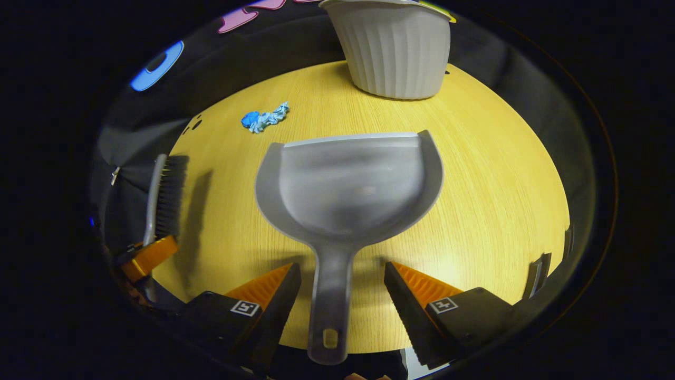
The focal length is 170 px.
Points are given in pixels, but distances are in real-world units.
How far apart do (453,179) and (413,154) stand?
0.201 feet

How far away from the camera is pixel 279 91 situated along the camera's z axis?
1.020ft

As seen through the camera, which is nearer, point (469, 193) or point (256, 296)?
point (256, 296)

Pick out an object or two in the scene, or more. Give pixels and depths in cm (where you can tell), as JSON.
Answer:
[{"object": "grey dustpan", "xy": [348, 184], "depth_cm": 18.1}, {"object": "white ribbed garbage bin", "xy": [395, 53]}]

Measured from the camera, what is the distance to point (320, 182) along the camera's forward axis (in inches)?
7.34

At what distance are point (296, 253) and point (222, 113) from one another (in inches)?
18.49

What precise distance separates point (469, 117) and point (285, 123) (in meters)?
0.324

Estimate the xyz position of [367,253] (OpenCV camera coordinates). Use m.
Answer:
(0.029, 0.067, 0.157)

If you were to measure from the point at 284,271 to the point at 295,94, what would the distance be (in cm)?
35.4

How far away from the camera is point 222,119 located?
32.4cm

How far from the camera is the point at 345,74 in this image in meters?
0.295

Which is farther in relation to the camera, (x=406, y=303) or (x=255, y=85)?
(x=255, y=85)

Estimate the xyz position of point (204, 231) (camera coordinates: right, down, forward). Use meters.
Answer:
(-0.216, 0.068, 0.202)

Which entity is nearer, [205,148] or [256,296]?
[256,296]

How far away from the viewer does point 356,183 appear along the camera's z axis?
180mm

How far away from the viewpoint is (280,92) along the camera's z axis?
0.308 m

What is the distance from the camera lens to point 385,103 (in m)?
0.232

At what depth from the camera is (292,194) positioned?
186 mm
